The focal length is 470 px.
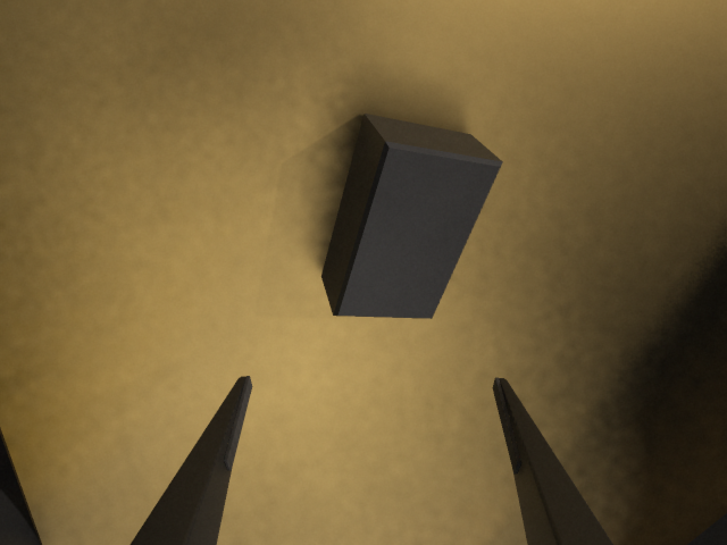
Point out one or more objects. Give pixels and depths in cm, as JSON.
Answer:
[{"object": "block", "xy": [404, 218], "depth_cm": 16.7}]

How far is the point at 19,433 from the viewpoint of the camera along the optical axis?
0.728ft

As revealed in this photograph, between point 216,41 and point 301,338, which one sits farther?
point 301,338

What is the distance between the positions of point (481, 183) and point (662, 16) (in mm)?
98

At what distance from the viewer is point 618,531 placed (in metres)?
0.56

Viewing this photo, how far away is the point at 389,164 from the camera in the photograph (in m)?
0.15

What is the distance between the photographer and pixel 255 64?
152mm

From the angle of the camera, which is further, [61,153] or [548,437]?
[548,437]

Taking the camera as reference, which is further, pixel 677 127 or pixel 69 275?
pixel 677 127

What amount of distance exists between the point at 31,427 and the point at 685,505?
2.240 feet

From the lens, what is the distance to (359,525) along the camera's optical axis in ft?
1.22

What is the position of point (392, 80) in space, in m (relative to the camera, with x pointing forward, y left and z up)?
(0.166, -0.010, 0.069)

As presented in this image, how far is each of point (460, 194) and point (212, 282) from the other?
109mm

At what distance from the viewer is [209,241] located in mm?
186

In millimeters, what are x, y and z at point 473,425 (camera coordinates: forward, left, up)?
(324, -76, -106)

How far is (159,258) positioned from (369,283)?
0.276ft

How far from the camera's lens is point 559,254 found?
0.24 meters

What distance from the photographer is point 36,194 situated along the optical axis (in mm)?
159
